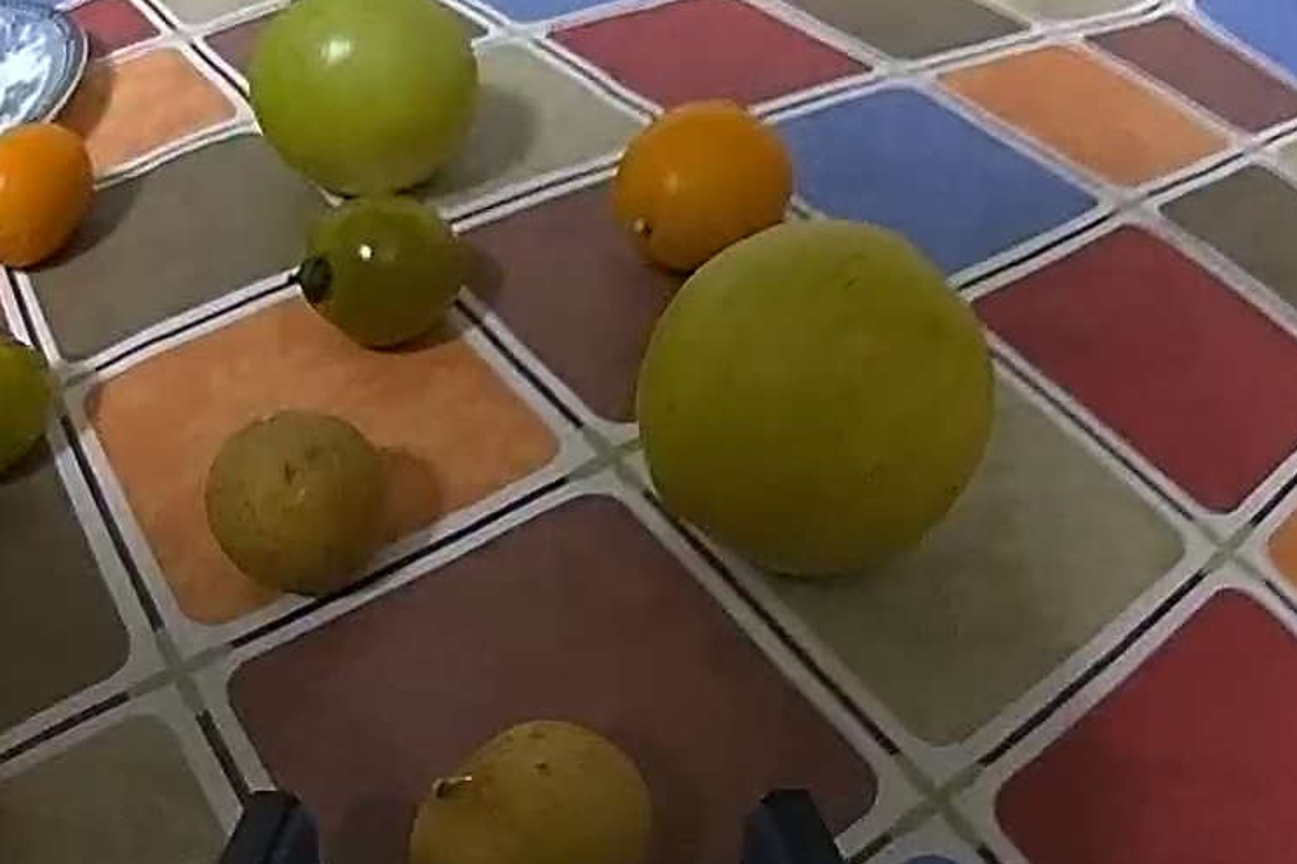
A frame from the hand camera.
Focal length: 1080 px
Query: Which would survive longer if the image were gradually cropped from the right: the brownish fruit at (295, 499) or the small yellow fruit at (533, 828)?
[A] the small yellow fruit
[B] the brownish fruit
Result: B
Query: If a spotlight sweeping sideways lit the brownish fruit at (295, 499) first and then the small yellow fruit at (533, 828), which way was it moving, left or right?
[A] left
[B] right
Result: B
